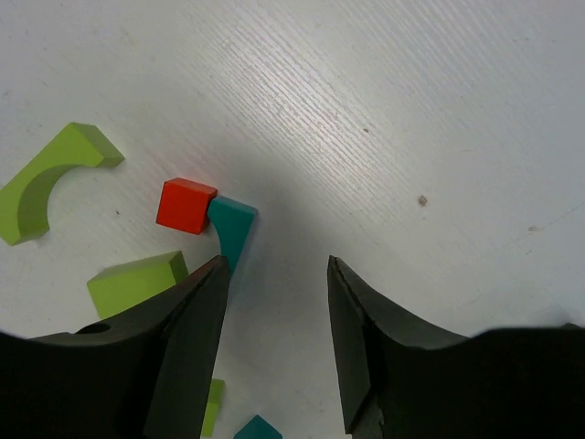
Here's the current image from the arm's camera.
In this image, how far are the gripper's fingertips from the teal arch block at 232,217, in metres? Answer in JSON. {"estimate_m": 0.058}
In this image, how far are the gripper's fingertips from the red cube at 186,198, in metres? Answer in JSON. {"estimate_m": 0.074}
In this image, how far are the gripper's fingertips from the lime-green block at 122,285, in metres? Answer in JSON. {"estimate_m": 0.107}
